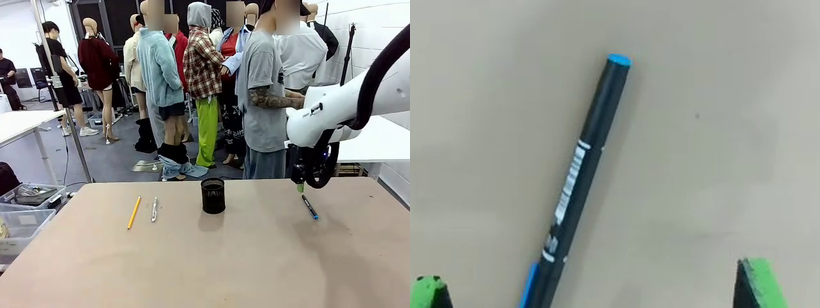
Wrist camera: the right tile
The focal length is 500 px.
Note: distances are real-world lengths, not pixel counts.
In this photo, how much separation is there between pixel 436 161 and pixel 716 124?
11.5 cm

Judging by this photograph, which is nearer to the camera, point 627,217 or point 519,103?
point 519,103

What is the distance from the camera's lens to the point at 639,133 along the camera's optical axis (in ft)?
0.658

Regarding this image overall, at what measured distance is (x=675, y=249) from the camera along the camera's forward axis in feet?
0.732

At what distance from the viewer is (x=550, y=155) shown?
0.651ft

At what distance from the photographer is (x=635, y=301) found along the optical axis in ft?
0.759

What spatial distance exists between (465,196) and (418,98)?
45 mm

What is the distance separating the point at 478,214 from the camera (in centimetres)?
20.3

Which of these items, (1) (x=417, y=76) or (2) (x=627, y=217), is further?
(2) (x=627, y=217)

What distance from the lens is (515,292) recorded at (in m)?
0.220

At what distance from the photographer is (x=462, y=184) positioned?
19.8 centimetres

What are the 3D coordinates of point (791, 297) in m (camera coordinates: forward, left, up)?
(0.246, -0.094, -0.075)

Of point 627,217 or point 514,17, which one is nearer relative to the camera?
point 514,17

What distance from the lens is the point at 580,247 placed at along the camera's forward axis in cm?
21.6

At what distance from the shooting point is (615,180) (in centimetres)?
20.6

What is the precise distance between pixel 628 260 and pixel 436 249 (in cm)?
8.6

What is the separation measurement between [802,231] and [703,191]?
6.0cm

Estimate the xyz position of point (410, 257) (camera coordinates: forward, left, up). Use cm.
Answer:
(20.7, 9.1, -4.6)

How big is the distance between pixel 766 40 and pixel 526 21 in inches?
3.76

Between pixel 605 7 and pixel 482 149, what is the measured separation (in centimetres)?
7.3

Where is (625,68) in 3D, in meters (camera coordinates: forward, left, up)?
(0.183, -0.004, 0.032)
